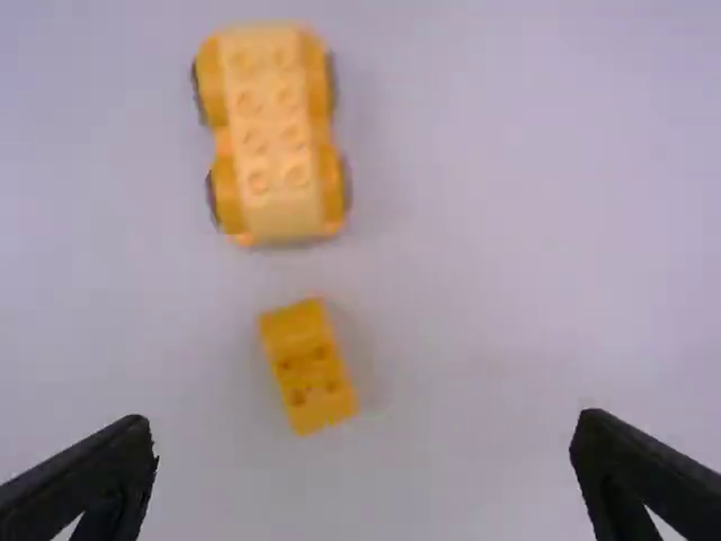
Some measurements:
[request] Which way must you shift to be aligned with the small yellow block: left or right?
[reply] Left
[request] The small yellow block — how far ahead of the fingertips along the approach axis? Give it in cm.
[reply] 9 centimeters
